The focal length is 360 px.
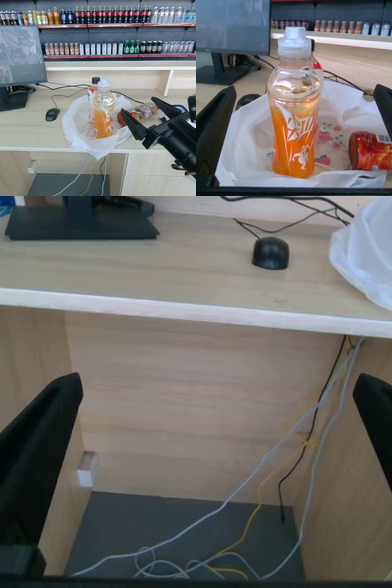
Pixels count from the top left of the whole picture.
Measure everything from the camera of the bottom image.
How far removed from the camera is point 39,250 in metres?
0.51

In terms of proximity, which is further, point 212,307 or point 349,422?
point 349,422

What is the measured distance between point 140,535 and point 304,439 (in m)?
0.66

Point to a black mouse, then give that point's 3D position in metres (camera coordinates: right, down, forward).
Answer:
[269, 252], at (0.103, -0.196, 0.504)

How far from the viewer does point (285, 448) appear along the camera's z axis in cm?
116.1

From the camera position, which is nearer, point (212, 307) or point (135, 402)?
point (212, 307)

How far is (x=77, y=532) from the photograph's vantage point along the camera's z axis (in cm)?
122.3

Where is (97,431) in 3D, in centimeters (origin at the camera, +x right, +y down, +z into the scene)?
(-32.8, 13.3, 116.5)

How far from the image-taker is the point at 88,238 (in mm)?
560

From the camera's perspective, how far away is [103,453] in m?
1.23

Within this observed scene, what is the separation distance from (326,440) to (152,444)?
1.829 ft

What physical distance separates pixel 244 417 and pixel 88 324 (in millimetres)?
528

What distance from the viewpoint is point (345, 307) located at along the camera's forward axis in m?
0.41

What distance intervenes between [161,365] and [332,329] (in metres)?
0.64

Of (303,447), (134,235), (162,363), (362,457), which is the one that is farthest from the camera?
(303,447)

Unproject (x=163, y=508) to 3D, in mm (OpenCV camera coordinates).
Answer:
(-122, 437, 1307)

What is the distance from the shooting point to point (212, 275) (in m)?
0.47

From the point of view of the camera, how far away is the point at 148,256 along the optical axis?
514 mm
